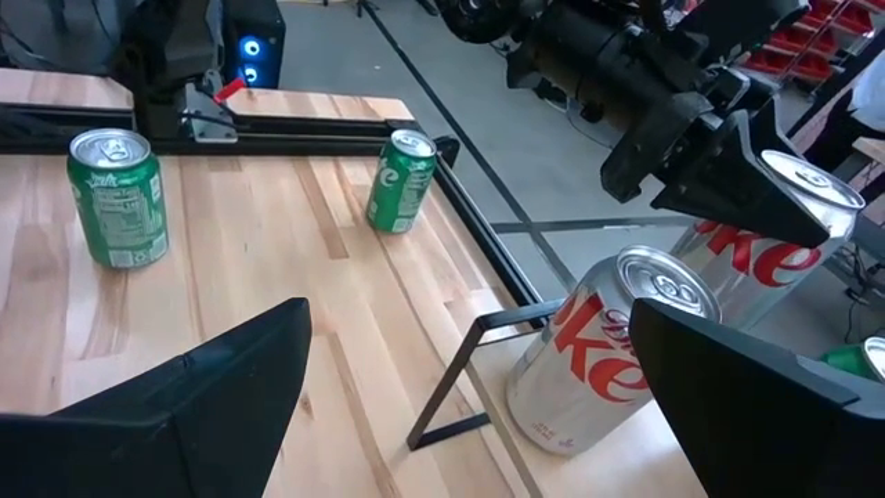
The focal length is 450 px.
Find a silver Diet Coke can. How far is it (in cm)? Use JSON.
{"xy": [575, 381], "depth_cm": 22.4}
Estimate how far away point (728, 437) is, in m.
0.077
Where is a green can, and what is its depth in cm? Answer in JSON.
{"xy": [112, 161], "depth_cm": 35.4}
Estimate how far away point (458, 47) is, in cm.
367.0
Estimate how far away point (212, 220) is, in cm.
50.2
